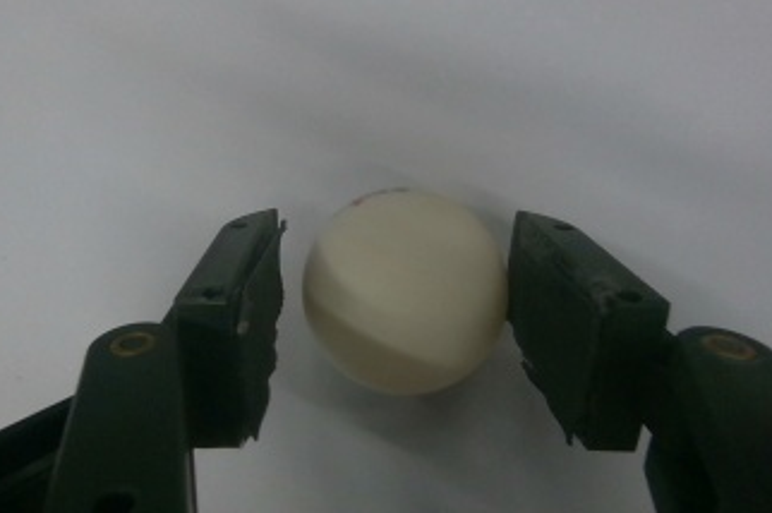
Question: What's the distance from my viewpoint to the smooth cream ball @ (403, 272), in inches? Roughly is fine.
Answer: 3 inches.

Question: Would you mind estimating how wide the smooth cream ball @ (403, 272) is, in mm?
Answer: 35 millimetres.

